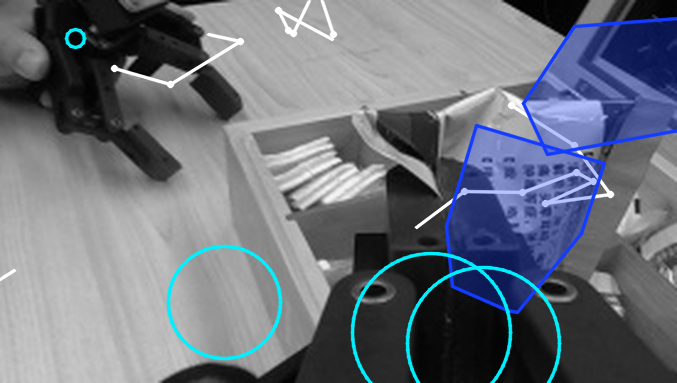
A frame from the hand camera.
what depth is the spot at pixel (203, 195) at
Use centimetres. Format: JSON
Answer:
{"result_cm": 36.0}
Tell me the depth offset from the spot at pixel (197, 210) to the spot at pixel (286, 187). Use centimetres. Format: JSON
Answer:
{"result_cm": -7.3}
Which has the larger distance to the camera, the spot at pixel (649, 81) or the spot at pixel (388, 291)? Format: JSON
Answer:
{"result": "spot at pixel (649, 81)"}
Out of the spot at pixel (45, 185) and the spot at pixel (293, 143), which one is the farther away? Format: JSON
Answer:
{"result": "spot at pixel (45, 185)"}
